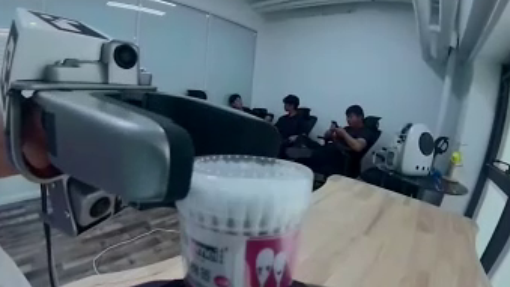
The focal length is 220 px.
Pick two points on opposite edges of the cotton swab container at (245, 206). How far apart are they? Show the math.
True size: about 4.5 cm
Opposite edges: (181, 236), (295, 260)
Size in pixels = sqrt((295 - 181)^2 + (260 - 236)^2) = 116 px
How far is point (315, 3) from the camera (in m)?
2.98
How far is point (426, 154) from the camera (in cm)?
145.3
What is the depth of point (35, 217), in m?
1.68
